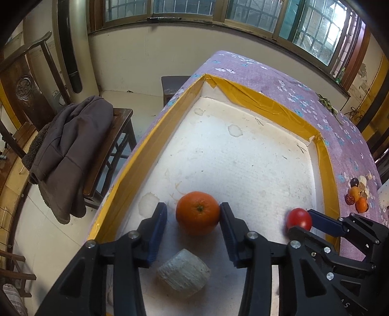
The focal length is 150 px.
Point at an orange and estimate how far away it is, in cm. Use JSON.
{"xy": [198, 213], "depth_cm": 10.3}
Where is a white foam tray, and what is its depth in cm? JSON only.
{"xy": [243, 145], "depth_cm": 18.4}
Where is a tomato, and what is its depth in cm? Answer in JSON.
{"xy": [298, 219], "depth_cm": 11.7}
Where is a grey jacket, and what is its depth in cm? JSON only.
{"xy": [65, 151], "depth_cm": 37.0}
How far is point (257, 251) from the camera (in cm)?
6.2
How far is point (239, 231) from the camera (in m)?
0.082
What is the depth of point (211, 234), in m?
0.123
